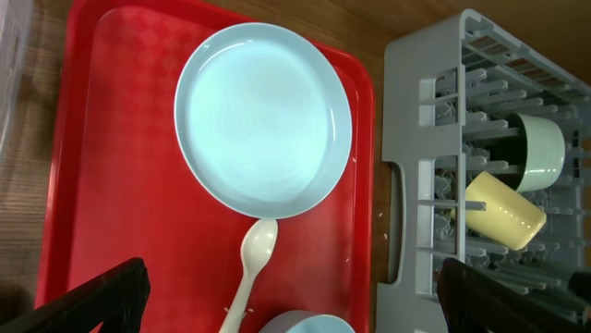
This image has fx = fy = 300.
To avoid the cup at column 512, row 220, the gripper should sidestep left.
If the robot picked up the cup at column 512, row 220, it would carry it to the white spoon at column 259, row 240 by moving it to the left in the frame.
